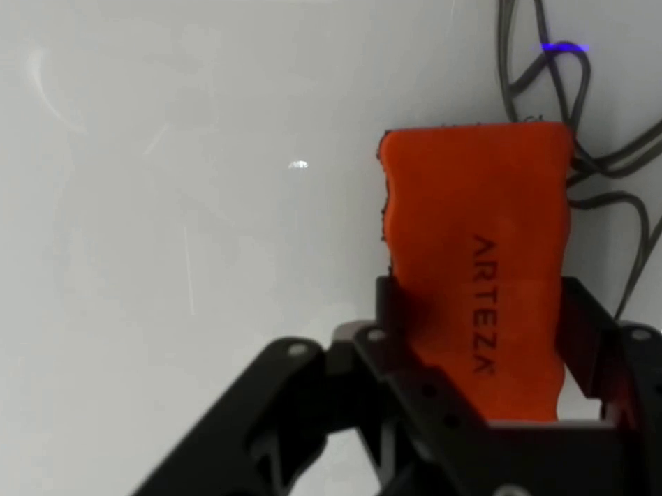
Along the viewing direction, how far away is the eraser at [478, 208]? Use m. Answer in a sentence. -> From the lens, the eraser at [478, 208] is about 0.143m away.
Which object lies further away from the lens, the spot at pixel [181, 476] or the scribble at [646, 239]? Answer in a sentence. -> Between the spot at pixel [181, 476] and the scribble at [646, 239], the object deeper in the scene is the scribble at [646, 239].
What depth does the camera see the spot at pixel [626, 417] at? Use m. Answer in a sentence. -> The depth of the spot at pixel [626, 417] is 0.089m.
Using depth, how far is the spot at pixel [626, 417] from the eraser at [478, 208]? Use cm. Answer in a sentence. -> The eraser at [478, 208] lies at a distance from the spot at pixel [626, 417] of about 7.0cm.
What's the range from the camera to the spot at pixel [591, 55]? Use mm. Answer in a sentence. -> The spot at pixel [591, 55] is at a depth of 163mm.
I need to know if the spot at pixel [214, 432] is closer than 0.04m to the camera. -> no
